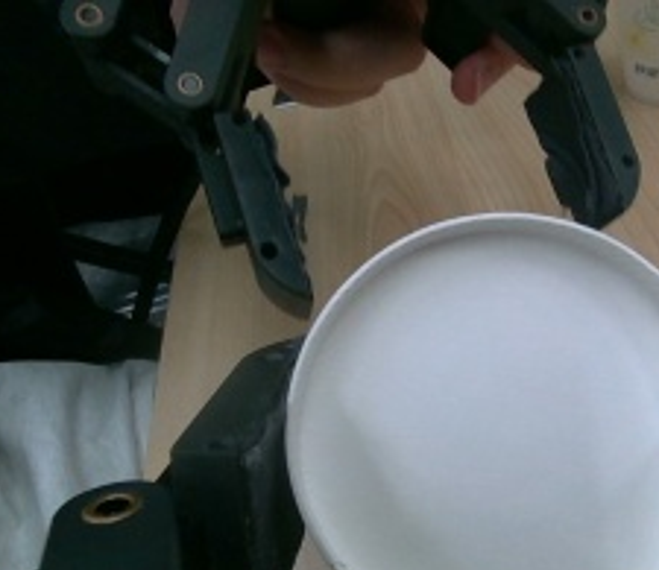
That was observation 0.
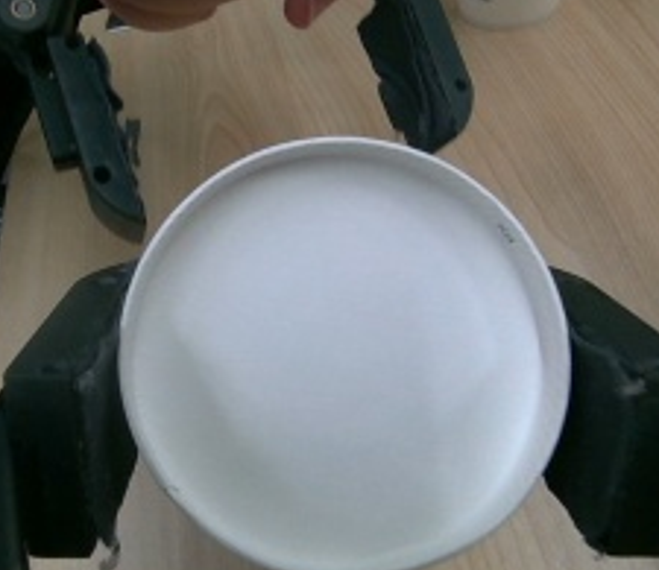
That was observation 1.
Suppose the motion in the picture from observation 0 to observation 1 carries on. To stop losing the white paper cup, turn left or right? left
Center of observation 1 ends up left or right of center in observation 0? right
